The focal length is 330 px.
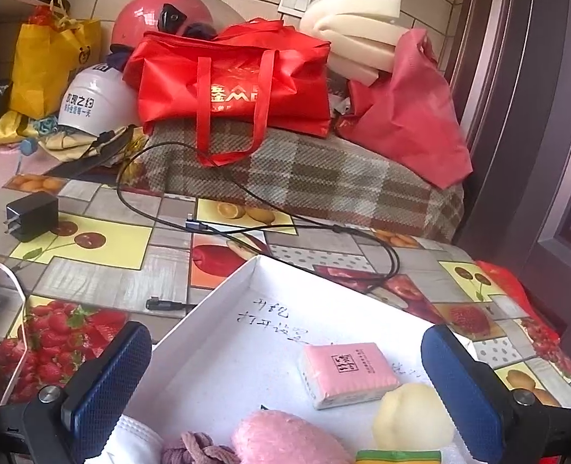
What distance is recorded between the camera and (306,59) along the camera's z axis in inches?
21.33

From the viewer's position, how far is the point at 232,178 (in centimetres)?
61.4

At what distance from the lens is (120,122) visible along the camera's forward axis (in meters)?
0.610

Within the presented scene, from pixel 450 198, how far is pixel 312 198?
12.43 inches

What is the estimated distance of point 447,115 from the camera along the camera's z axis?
24.27 inches

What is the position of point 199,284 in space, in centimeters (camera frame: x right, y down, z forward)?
(-8.7, 5.3, 32.3)

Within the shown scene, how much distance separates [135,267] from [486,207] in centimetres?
79.0

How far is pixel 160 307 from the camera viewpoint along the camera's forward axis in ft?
0.898

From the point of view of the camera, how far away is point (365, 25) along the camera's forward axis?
22.95 inches

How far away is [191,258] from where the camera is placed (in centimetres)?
36.2

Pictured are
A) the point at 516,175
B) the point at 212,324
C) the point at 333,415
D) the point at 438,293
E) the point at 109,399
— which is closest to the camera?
the point at 109,399

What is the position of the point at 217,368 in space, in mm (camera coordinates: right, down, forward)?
(-51, 103, 228)

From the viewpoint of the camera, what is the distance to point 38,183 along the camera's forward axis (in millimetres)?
390

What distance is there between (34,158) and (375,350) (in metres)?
0.677

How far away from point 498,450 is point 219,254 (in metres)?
0.359

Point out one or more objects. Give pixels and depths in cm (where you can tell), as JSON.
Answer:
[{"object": "black charger", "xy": [31, 215], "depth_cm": 28.3}, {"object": "white tray", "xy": [237, 295], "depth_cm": 29.6}, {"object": "fruit-patterned tablecloth", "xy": [104, 242], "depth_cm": 33.6}, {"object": "black cable", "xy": [268, 226]}, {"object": "pale yellow sponge", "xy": [411, 419], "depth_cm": 18.7}, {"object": "pink tissue pack", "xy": [347, 372], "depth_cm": 22.1}]

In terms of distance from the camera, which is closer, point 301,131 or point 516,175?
point 301,131

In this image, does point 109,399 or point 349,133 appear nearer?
point 109,399
